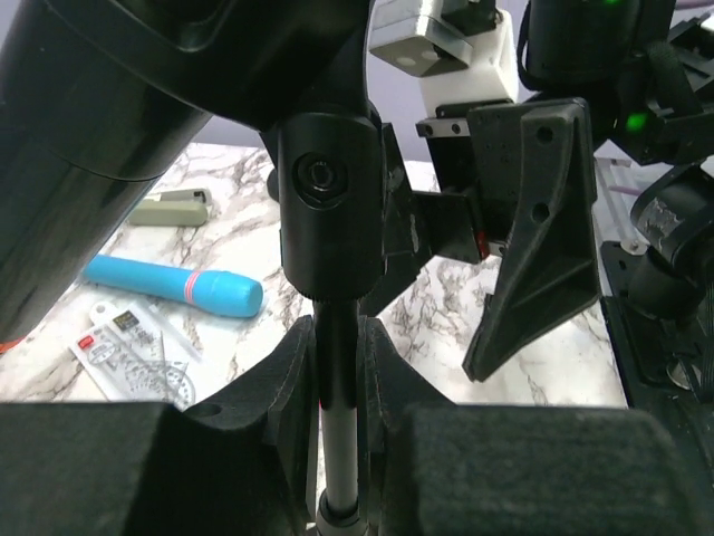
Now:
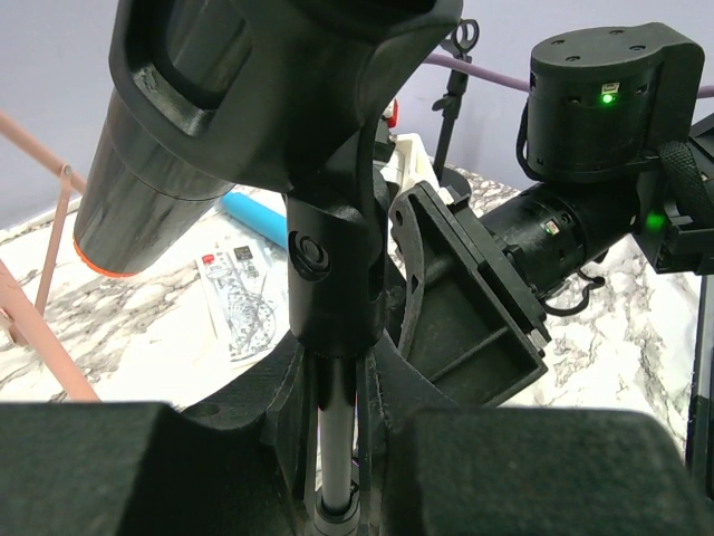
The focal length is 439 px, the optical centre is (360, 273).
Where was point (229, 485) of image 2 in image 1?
on the gripper
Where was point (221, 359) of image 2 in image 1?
hidden
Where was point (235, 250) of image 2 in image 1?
[116, 321]
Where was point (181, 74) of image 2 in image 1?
moved
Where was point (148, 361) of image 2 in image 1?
hidden
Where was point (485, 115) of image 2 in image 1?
hidden
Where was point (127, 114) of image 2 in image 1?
moved
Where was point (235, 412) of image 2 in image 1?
on the gripper
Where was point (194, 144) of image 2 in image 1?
moved
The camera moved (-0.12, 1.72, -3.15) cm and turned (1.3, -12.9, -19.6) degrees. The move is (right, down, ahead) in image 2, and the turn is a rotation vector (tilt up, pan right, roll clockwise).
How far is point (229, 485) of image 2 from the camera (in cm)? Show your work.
In image 1: it moves with the camera, so can't triangulate
Depth by eye ≈ 5.2 cm
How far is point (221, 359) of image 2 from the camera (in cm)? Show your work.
In image 1: hidden, so can't triangulate
Depth by eye ≈ 41.1 cm
